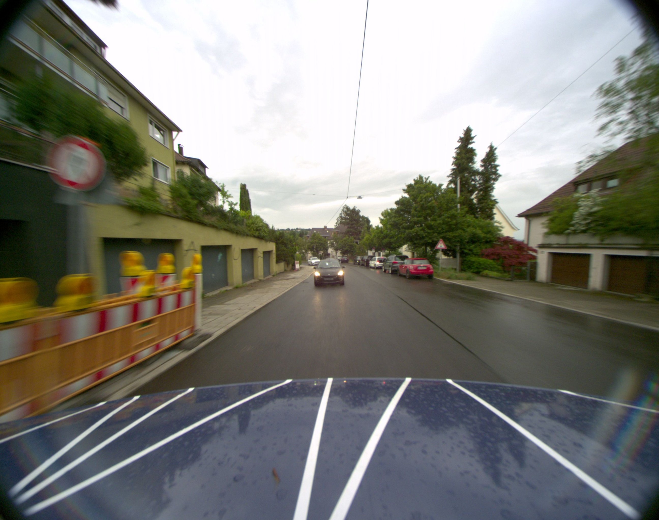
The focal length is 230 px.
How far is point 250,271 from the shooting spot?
49.5 feet

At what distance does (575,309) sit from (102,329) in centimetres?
1102

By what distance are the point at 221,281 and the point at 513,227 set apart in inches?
1407

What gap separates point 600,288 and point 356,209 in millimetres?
55912

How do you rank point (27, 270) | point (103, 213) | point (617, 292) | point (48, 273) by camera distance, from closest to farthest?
point (103, 213) → point (27, 270) → point (48, 273) → point (617, 292)

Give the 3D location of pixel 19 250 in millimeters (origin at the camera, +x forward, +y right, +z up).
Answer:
(3717, -5006, 190)

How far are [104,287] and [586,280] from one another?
20.3m

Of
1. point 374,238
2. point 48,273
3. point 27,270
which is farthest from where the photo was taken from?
point 374,238

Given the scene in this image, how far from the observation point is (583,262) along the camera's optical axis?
12467mm

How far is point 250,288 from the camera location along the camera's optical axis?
12399mm

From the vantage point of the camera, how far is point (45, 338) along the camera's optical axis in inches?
85.5

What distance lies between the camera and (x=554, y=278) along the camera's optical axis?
558 inches

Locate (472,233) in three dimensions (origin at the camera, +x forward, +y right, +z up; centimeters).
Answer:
(1990, 1220, 249)

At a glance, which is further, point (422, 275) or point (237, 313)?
point (422, 275)

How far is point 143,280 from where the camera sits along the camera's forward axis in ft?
22.2

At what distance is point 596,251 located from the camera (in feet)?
37.9

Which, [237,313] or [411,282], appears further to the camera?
[411,282]

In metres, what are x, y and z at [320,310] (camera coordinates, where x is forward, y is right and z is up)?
(7.36, -0.32, -1.51)

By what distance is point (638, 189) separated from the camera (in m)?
7.85

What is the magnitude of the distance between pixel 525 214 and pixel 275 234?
81.0 ft

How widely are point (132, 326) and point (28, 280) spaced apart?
2.49 meters

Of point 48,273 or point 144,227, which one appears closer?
point 48,273

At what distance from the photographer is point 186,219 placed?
8.25 metres
